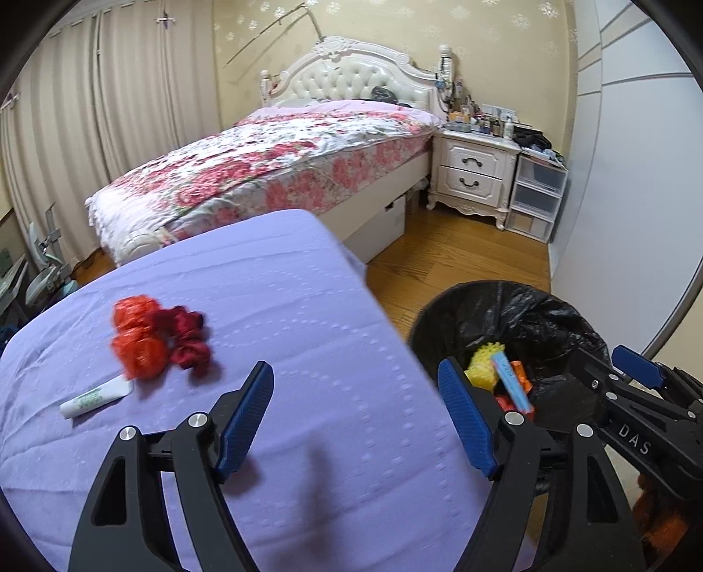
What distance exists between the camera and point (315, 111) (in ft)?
5.119

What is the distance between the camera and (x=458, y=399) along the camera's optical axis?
0.093 m

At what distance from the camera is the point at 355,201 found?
978 millimetres

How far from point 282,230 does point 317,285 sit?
12.0cm

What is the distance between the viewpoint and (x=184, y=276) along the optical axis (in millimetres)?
253

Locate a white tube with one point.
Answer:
(94, 398)

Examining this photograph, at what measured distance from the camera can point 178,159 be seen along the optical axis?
0.914m

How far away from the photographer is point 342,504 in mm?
105

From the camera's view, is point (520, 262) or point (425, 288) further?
point (520, 262)

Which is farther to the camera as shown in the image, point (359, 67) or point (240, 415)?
point (359, 67)

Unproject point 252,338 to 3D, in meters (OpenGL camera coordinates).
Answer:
(-0.076, -0.031, -0.188)

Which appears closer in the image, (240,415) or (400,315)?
(240,415)

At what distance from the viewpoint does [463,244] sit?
54.77 inches

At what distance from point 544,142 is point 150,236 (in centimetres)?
180.4

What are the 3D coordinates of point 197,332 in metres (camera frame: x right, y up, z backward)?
(-0.115, -0.027, -0.171)

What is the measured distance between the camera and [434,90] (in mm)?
1425

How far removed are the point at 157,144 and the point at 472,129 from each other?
2.769 meters

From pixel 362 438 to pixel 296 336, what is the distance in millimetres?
86
